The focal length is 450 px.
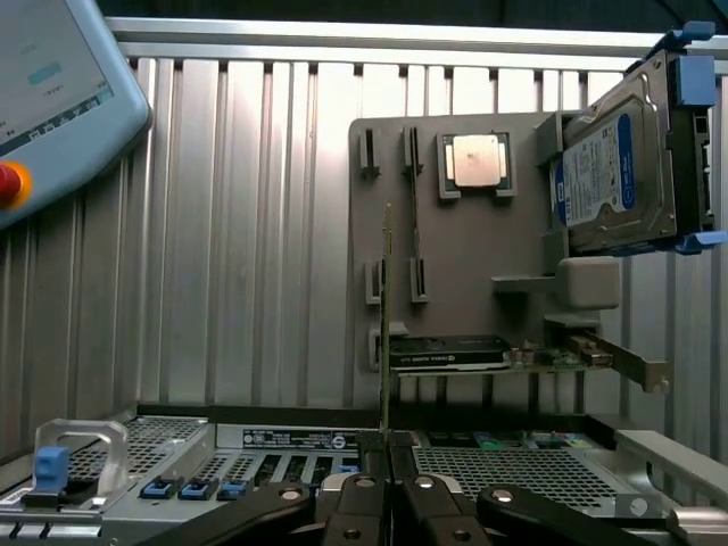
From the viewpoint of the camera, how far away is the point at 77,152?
1.144ft

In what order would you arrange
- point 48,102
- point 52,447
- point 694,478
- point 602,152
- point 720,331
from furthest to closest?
point 720,331, point 48,102, point 602,152, point 694,478, point 52,447

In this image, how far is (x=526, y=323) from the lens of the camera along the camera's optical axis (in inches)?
14.90

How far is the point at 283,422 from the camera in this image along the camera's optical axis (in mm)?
366

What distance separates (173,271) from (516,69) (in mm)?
349

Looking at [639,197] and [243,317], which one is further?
[243,317]

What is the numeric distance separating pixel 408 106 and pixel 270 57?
13.0 centimetres

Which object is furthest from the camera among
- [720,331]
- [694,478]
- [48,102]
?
[720,331]

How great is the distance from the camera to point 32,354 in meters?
0.378

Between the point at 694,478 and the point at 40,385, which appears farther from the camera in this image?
the point at 40,385

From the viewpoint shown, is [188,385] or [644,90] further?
[188,385]

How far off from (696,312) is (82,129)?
0.537 metres

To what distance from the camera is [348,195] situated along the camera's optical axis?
15.26 inches

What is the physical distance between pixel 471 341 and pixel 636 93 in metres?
0.187

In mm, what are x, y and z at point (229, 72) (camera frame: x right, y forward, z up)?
(-118, 392, 182)

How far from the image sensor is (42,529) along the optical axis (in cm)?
21.4

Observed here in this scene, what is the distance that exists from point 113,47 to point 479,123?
30.6 centimetres

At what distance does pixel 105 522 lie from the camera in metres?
0.213

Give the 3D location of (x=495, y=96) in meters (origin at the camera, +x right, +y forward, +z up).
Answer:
(0.118, 0.397, 0.162)

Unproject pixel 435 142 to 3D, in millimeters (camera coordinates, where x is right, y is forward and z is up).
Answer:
(61, 382, 116)

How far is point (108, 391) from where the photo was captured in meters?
0.380

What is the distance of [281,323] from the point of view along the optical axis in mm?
383

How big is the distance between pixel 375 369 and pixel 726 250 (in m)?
0.329
